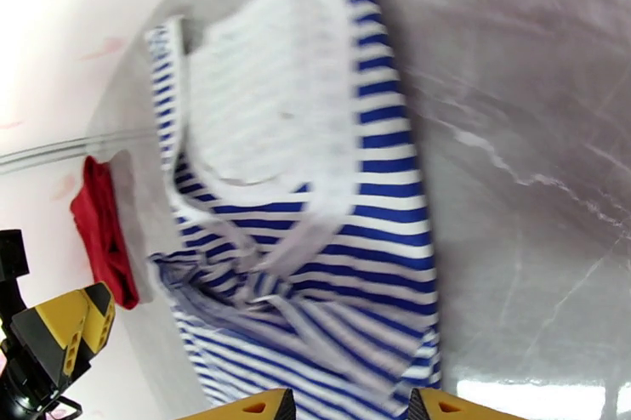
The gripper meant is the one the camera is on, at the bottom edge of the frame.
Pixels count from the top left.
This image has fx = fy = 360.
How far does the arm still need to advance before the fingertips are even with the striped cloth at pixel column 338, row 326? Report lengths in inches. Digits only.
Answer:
1.8
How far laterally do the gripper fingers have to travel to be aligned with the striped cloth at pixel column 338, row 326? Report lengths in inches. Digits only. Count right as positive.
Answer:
-0.3
